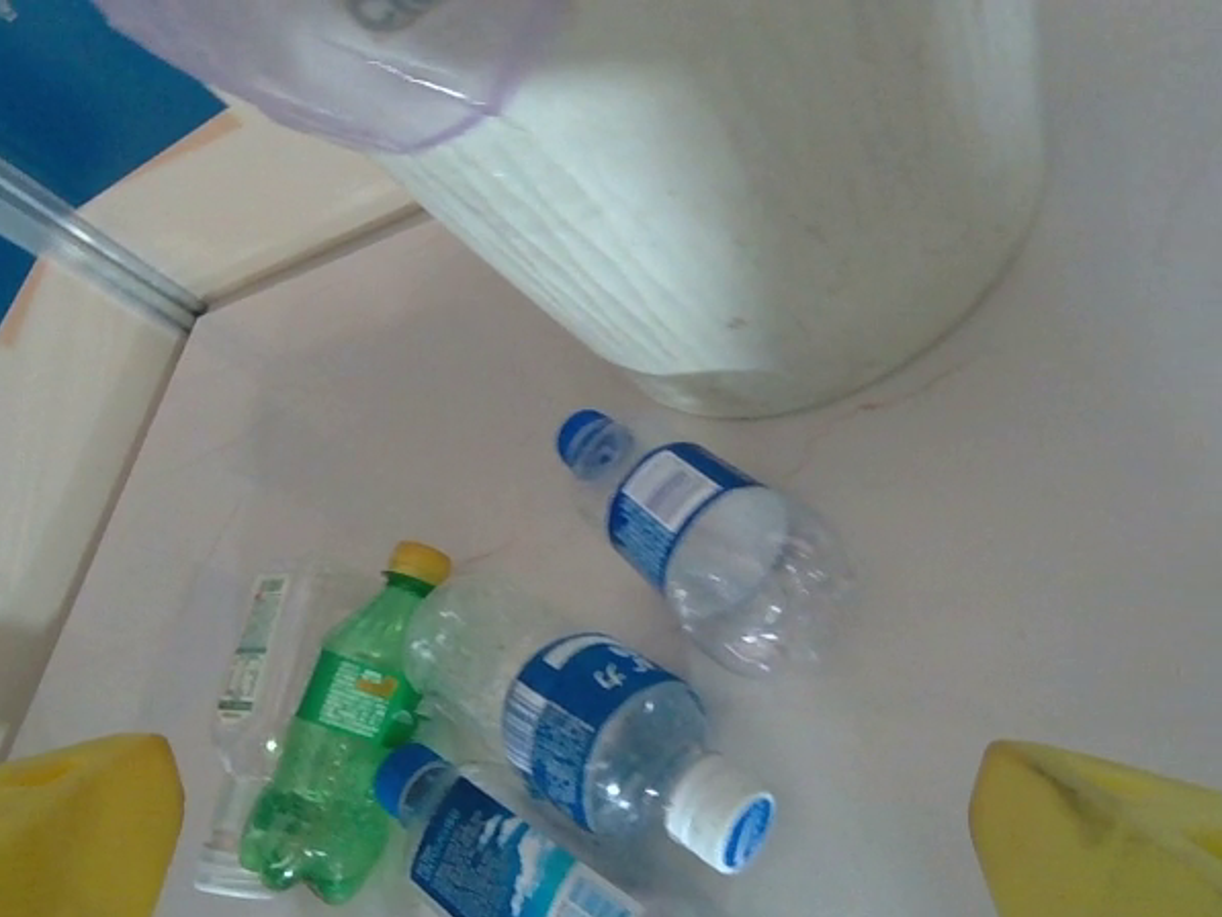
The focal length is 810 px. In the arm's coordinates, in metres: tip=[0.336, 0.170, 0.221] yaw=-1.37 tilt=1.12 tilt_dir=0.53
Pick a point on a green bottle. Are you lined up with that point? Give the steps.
Green bottle: pixel (316, 830)
Where the gripper would land if it went straight down: (953, 909)
Gap right in the picture: about -0.236 m
Gap up in the picture: about 0.036 m
Picture right, in the arm's axes = (cos(yaw), sin(yaw)) = (cos(-1.37), sin(-1.37)) = (0.199, -0.980)
Picture up, in the arm's axes = (-sin(yaw), cos(yaw)) = (0.980, 0.199)
Move = gap right * picture right + gap up * picture up = -0.236 * (0.199, -0.980) + 0.036 * (0.980, 0.199) = (-0.012, 0.238) m
New position = tip + move = (0.336, 0.170) + (-0.012, 0.238) = (0.324, 0.408) m
Distance to move = sqrt((-0.012)^2 + 0.238^2) = 0.238 m
Lined up (within 0.02 m)? 0.238 >= 0.02, so no
